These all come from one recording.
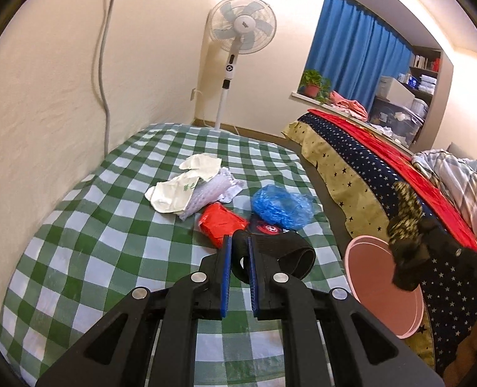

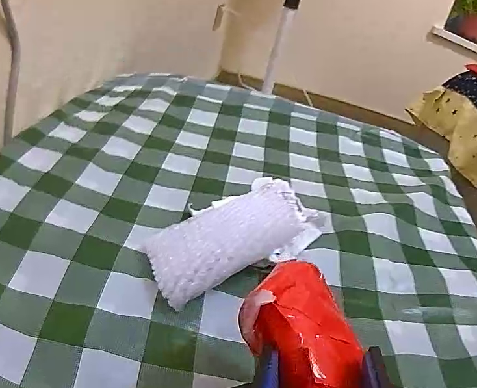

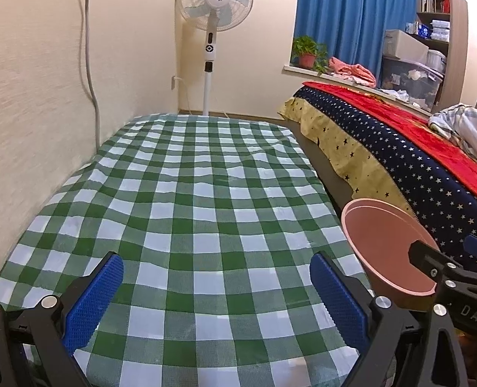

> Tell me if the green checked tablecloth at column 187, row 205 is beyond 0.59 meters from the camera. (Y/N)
N
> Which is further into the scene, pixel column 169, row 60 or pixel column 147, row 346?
pixel column 169, row 60
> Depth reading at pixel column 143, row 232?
0.278 meters
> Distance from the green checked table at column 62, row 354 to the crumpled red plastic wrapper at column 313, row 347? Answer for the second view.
0.142 meters
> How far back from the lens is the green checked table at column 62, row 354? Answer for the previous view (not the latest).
0.182 meters
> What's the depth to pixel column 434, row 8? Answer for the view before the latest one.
1.295 meters
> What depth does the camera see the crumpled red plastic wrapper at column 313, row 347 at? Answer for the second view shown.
0.106 meters
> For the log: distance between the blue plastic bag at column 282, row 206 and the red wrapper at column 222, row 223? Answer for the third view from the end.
0.121 meters
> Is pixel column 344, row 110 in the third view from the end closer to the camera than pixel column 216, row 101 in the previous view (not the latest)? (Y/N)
N
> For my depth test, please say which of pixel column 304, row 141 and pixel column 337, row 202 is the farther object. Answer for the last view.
pixel column 304, row 141
